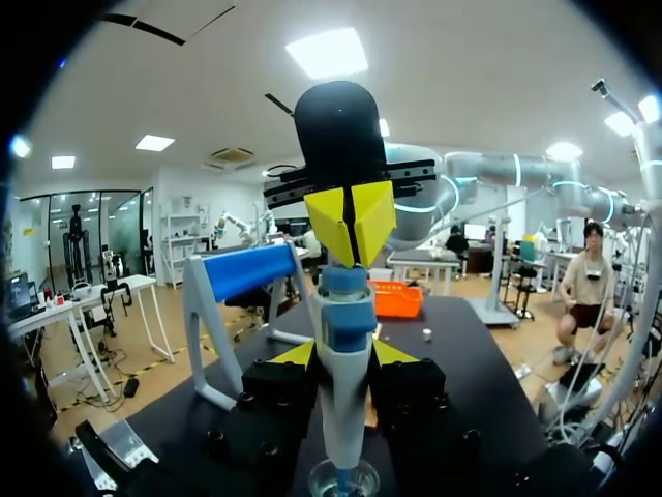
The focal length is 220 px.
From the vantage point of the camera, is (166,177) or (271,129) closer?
(271,129)

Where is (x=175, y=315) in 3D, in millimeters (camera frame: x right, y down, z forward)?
(-2259, 763, 2284)

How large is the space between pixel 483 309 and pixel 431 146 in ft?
9.80

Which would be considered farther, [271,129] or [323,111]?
[271,129]

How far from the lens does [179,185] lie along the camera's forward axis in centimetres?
364.5

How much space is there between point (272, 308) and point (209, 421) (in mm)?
349

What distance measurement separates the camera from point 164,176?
3.25 metres

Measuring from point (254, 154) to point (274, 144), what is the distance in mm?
682

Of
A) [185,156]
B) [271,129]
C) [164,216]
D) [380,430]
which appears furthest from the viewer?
[164,216]

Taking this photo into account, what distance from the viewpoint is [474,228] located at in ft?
15.15

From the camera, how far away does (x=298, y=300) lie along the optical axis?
305.0cm

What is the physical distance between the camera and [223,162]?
3912mm

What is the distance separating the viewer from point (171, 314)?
2287 millimetres

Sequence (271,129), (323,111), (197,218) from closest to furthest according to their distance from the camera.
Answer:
(323,111), (271,129), (197,218)

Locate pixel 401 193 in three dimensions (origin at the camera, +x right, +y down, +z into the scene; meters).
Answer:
(0.047, -0.052, 0.164)

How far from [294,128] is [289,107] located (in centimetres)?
69.6

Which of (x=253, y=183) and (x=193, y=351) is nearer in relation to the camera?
(x=193, y=351)

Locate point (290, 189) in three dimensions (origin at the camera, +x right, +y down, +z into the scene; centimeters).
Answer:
(-4.0, -5.4, 16.3)

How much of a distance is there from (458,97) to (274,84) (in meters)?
2.10

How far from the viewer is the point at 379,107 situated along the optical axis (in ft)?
7.66

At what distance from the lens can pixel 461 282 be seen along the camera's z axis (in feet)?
13.09

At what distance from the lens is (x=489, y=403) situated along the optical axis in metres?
0.27

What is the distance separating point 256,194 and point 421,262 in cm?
579.3
